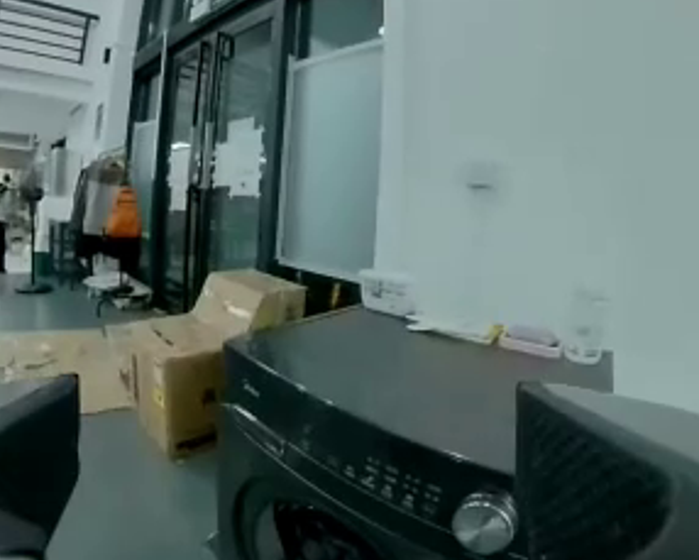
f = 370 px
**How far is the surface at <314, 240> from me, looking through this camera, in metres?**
2.06 m.

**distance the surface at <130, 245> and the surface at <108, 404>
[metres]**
1.77 m.

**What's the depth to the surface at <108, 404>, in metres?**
1.67 m.

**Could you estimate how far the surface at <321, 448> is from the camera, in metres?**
0.49 m.

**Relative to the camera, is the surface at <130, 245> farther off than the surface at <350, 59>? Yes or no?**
Yes.

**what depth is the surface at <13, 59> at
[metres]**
2.79 m.

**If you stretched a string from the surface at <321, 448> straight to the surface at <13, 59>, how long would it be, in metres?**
5.37 m.

